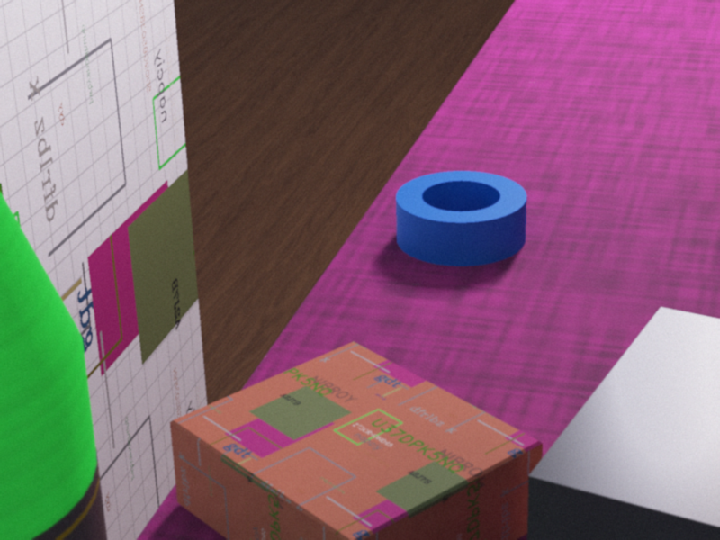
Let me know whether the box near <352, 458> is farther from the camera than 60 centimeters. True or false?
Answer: False.
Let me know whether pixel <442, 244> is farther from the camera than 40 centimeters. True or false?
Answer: True.
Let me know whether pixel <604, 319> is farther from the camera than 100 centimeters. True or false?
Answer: False.
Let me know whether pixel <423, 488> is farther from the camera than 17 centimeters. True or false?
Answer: True.
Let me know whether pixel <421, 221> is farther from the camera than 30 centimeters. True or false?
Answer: True.
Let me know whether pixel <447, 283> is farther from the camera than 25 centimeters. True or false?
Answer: True.
